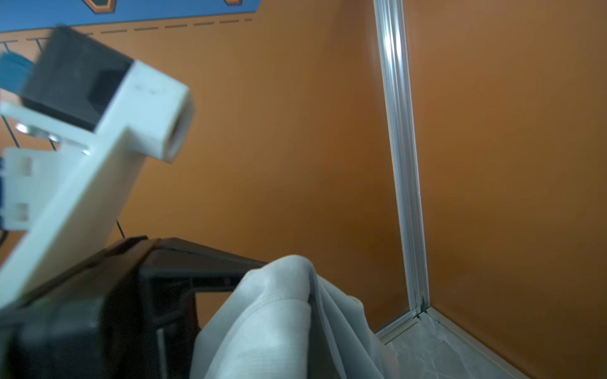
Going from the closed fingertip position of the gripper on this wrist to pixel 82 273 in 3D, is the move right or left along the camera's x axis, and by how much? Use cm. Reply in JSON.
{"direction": "left", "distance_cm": 6.8}

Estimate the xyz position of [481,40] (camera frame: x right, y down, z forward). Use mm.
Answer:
(315, -227, 362)

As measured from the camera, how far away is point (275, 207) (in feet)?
1.504

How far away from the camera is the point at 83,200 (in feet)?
0.226

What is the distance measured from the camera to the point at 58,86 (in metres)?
0.067

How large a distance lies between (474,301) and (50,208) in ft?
2.330

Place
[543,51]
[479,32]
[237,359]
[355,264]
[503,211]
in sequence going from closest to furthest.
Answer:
[237,359] → [543,51] → [479,32] → [503,211] → [355,264]

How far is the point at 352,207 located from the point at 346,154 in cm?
12.7

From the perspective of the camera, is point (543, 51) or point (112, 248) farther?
point (543, 51)

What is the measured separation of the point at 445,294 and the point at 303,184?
1.599ft

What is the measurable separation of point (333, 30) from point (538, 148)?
1.352ft

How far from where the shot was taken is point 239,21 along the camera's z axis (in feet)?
1.253

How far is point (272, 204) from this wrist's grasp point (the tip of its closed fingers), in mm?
363

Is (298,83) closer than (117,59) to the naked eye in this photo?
No

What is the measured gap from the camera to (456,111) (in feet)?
1.401

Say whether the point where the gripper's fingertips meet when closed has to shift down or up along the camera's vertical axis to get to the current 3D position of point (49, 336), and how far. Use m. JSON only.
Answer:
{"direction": "up", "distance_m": 0.019}

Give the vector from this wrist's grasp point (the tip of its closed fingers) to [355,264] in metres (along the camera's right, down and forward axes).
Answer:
(0.157, 0.150, 0.469)

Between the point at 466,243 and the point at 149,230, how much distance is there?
66.0 centimetres

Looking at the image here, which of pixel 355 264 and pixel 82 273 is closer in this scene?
pixel 82 273

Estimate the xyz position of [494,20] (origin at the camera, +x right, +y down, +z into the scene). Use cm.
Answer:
(31.7, -24.3, 33.8)

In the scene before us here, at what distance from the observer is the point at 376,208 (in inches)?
22.16

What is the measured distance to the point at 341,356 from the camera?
0.238 ft

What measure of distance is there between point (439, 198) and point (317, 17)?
18.58 inches

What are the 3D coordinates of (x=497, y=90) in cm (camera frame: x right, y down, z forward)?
(34.1, -14.8, 36.0)

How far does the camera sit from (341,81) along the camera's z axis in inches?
18.68

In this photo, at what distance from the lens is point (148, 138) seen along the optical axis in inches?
3.09

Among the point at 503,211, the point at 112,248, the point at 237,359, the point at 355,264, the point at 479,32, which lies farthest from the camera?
the point at 355,264
